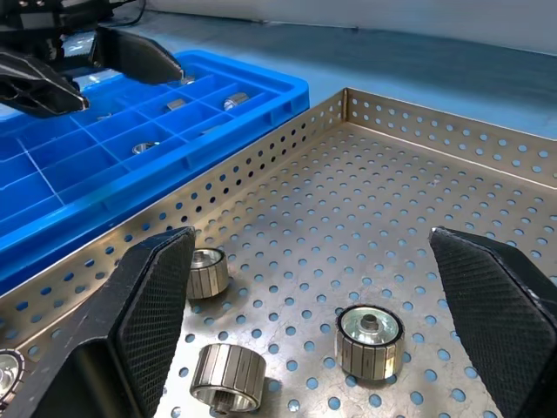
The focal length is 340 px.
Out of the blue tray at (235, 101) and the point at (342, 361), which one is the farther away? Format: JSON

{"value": "blue tray at (235, 101)"}

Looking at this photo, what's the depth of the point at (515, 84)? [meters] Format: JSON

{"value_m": 0.395}

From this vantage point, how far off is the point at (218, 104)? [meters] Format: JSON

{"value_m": 0.396}

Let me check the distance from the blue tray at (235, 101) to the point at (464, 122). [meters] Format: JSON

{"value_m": 0.228}

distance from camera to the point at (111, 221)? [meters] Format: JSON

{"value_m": 0.243}

